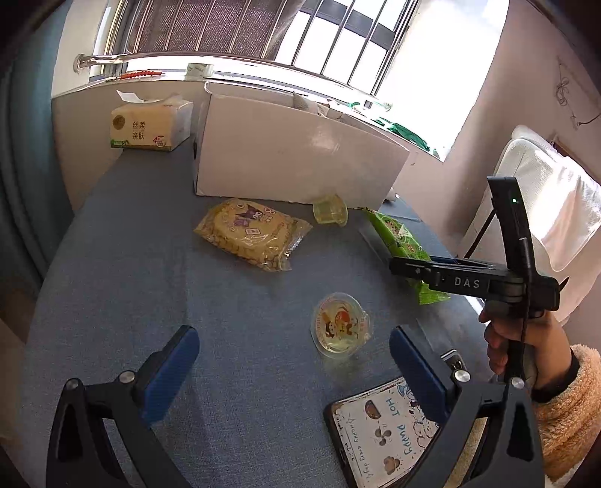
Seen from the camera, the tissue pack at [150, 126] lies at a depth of 269 mm.
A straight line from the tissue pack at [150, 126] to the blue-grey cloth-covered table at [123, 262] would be 261 mm long.
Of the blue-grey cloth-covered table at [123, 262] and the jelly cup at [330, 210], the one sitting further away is the jelly cup.
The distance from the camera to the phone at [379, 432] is 113 mm.
